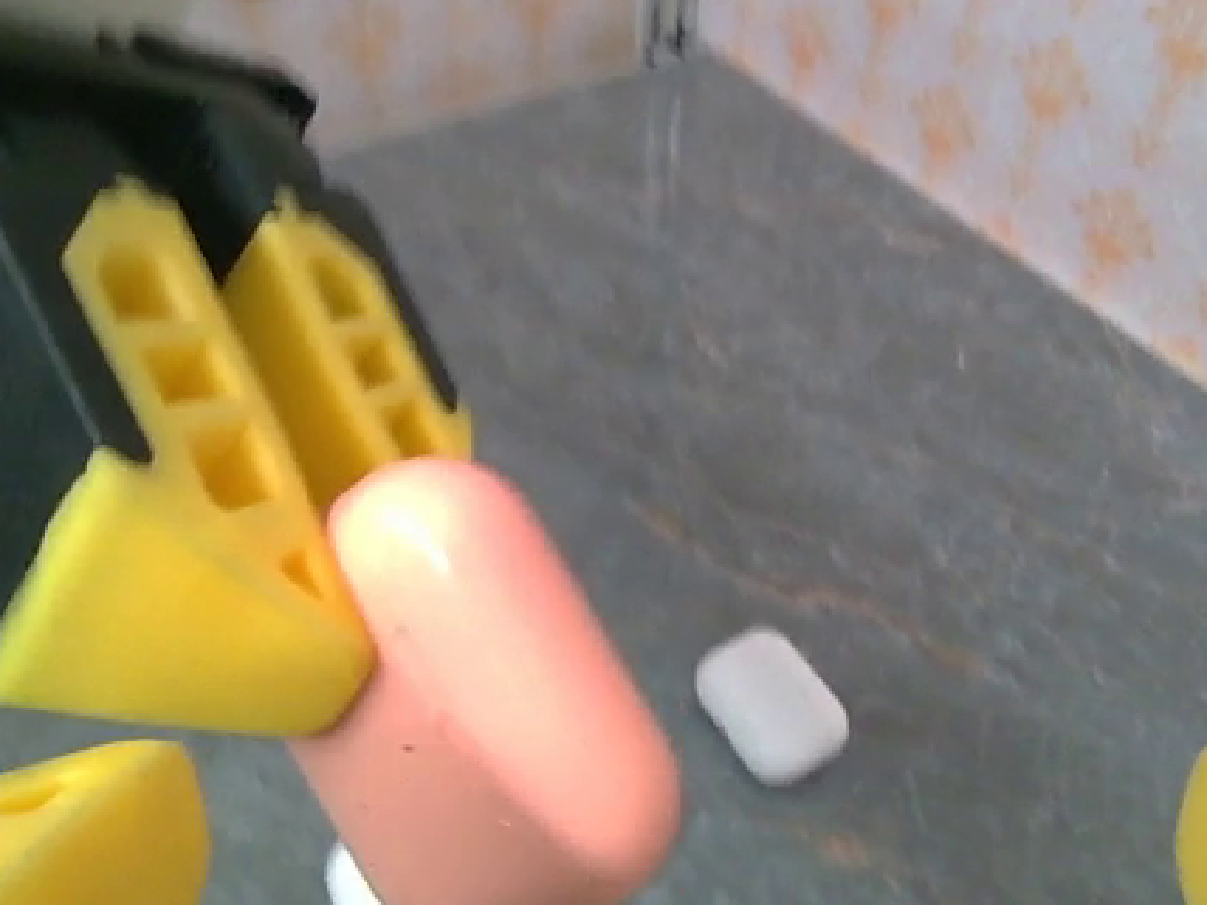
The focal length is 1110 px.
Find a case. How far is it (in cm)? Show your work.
Location: (497, 703)
Edges: (317, 791), (601, 628)
Size in the image = sqrt((601 - 317)**2 + (791 - 628)**2) = 327 px
Physical size ~ 4.0 cm
Depth = focal length * physical size / size in the image = 1110 * 4.0 / 327 = 13.6 cm
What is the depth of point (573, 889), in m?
0.129
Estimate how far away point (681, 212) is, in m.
0.700
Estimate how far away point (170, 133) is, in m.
0.154
